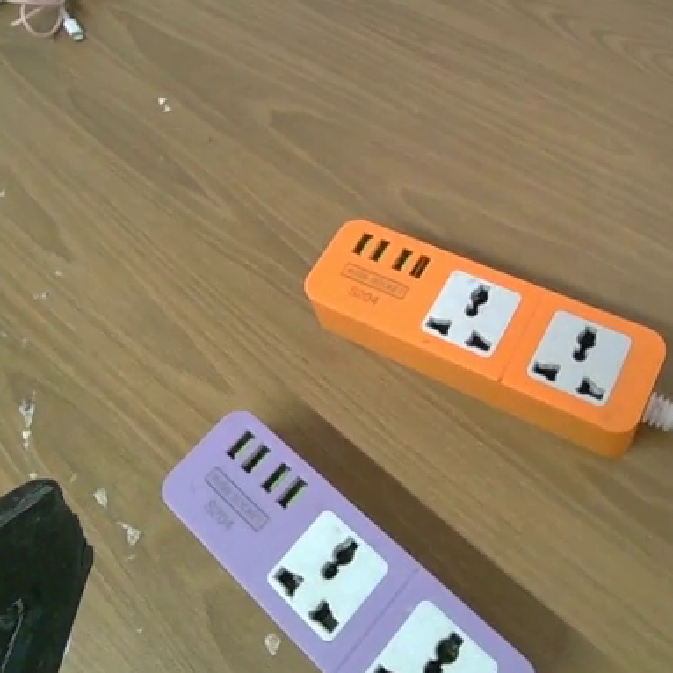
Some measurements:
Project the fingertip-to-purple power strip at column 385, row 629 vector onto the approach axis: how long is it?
approximately 0.088 m

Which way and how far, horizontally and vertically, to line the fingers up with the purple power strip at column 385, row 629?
0.006 m left, 0.142 m down

